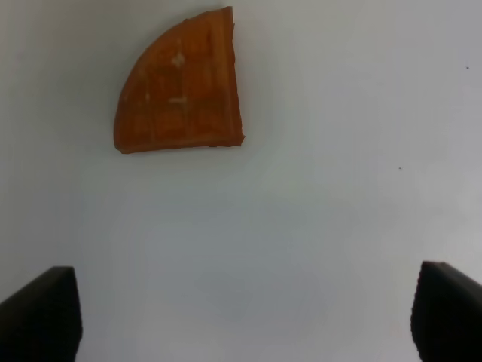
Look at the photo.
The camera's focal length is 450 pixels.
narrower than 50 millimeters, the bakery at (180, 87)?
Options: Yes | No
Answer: No
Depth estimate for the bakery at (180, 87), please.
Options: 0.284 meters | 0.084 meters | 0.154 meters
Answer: 0.284 meters
